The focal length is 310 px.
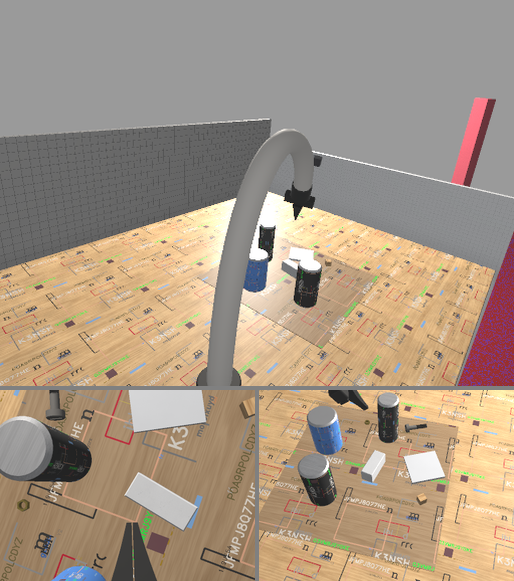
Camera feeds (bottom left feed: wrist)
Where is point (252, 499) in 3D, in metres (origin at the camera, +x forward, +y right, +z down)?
(0.351, 0.144, 0.016)

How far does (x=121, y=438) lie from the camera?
37.1 centimetres

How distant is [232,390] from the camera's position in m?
0.353

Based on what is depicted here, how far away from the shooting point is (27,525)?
0.387m

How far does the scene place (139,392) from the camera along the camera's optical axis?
36.1 cm

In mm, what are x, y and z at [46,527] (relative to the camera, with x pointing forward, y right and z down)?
(383, -99, 51)

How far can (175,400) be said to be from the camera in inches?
13.98

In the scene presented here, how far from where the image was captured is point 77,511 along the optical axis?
37.8 cm

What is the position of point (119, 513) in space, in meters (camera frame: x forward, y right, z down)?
(0.371, -0.010, 0.034)

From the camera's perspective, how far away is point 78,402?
0.377 metres

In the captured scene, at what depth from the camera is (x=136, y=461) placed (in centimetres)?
36.8

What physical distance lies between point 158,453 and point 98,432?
78 mm

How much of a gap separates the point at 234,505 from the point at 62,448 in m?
0.208

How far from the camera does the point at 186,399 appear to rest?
353 mm
